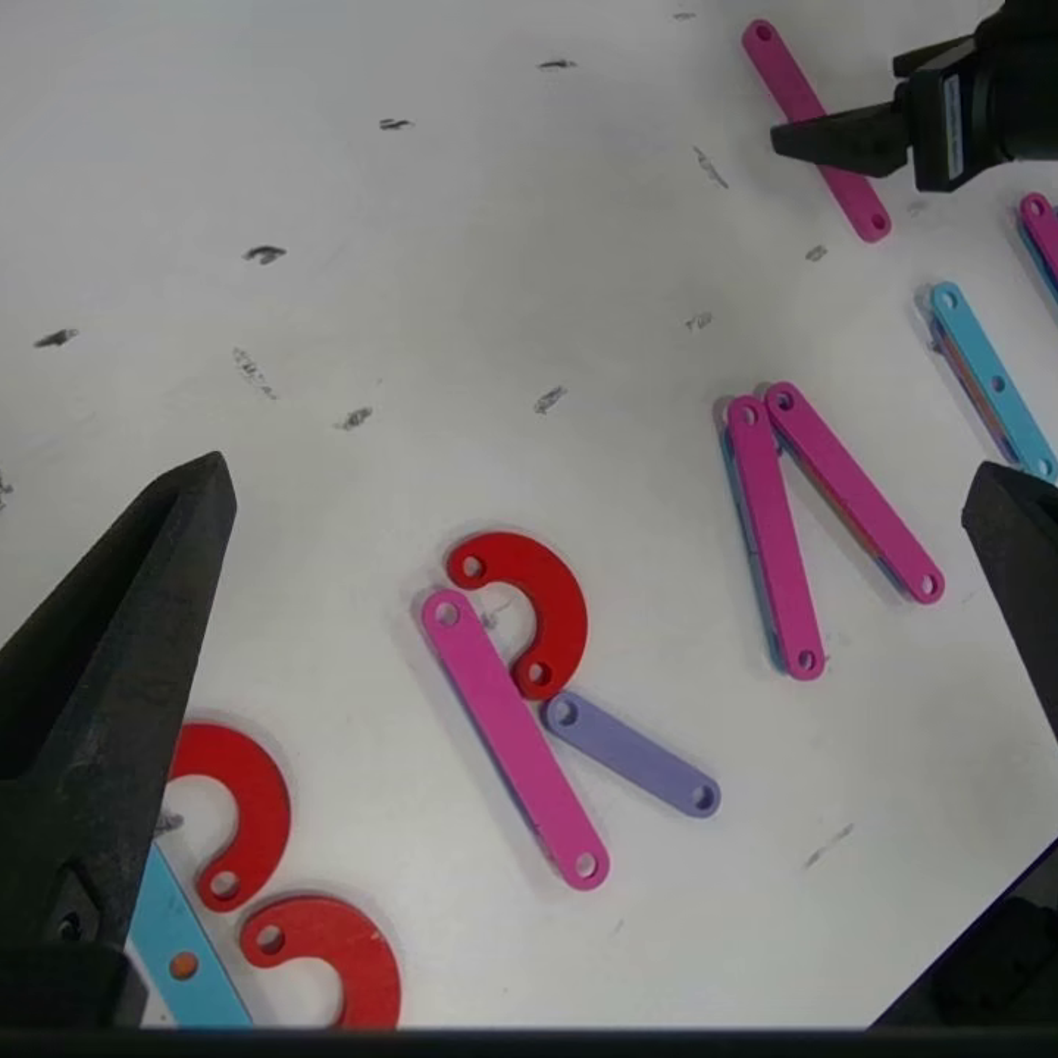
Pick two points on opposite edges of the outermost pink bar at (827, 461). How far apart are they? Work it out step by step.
True span: about 13.0 cm
Edge pixels: (769, 387), (936, 599)
Span in pixels = sqrt((936 - 769)^2 + (599 - 387)^2) = 270 px
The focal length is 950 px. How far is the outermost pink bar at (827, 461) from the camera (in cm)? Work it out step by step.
Distance = focal length * true span / span in pixels = 950 * 13.0 / 270 = 45.7 cm
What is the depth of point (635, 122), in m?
0.46
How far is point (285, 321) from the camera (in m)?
0.38
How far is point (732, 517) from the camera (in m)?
0.43
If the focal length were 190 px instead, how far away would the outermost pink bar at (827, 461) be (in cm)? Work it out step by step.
Distance = focal length * true span / span in pixels = 190 * 13.0 / 270 = 9.1 cm
